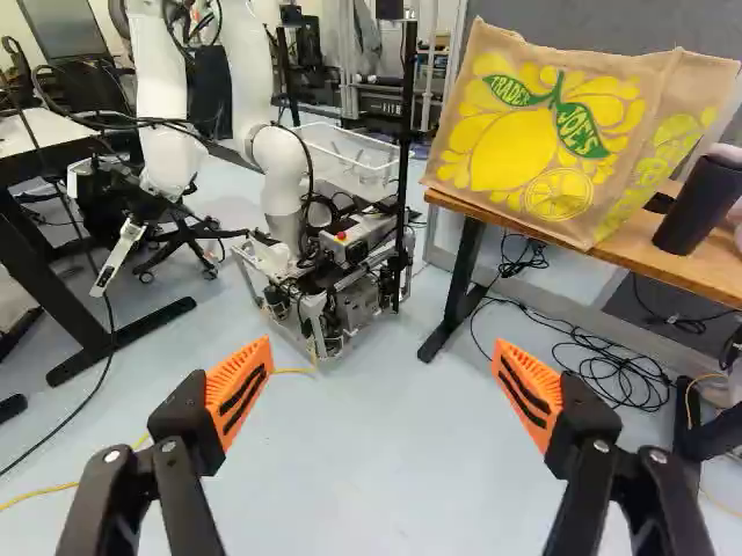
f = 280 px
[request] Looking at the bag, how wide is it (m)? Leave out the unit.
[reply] 0.441
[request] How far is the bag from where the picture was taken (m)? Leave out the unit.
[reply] 0.579
